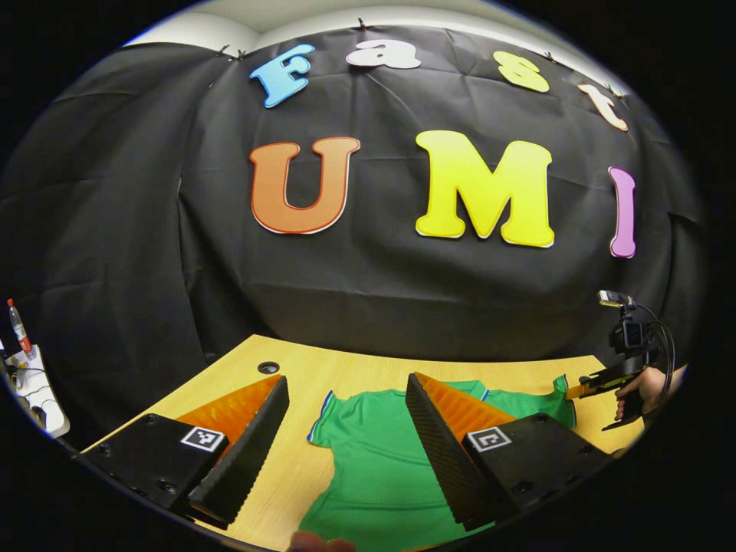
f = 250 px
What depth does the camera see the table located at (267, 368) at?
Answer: 0.498 m
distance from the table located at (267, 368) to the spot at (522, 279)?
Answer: 0.637 m
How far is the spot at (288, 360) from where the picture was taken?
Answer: 0.546 m
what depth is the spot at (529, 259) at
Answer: 0.479 m
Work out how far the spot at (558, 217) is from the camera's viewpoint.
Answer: 0.437 m
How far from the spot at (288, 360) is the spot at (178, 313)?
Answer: 0.416 m
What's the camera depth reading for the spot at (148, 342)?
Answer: 0.489 m
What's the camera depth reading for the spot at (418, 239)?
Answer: 0.523 m
